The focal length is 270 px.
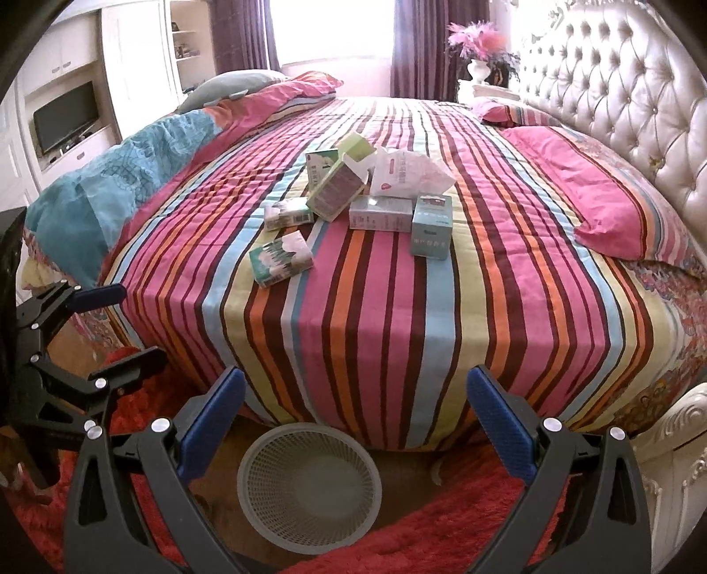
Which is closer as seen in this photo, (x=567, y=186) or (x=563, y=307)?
(x=563, y=307)

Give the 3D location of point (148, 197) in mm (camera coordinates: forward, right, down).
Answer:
(471, -494, -222)

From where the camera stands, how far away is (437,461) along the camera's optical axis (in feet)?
1.81

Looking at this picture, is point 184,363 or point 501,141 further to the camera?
point 501,141

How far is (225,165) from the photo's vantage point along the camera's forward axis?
2.016ft

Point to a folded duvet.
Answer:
(133, 168)

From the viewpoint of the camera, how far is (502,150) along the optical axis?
0.63 m

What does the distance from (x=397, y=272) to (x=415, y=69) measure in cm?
287.7

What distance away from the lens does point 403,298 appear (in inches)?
11.31

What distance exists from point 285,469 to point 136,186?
0.72 m

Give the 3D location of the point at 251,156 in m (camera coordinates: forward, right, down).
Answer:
(0.635, -0.289, -0.368)

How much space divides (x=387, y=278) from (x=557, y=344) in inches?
8.37

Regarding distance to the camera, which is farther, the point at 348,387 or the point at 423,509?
the point at 348,387

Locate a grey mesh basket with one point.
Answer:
[309, 486]

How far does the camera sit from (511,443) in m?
0.07

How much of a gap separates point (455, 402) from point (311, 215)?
0.32 metres

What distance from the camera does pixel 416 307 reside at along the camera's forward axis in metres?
0.28

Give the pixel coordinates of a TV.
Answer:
(66, 115)

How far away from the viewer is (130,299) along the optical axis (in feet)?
1.10

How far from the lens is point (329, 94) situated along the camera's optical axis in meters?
1.28
